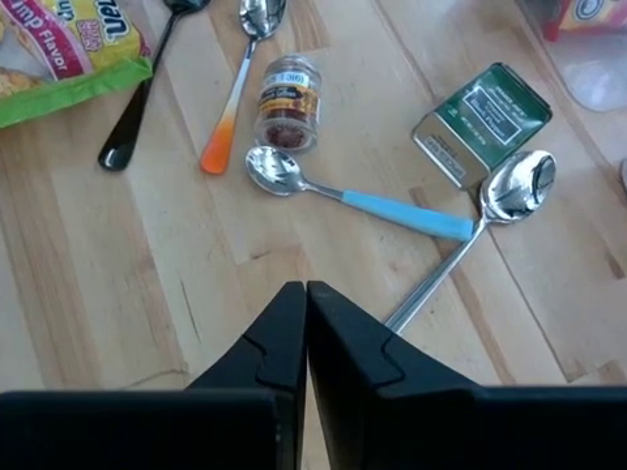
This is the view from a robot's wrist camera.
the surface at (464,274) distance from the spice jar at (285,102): 16.2 centimeters.
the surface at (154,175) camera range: 26.3 centimeters.
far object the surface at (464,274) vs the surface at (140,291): The surface at (464,274).
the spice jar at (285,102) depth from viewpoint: 25.7 centimeters.
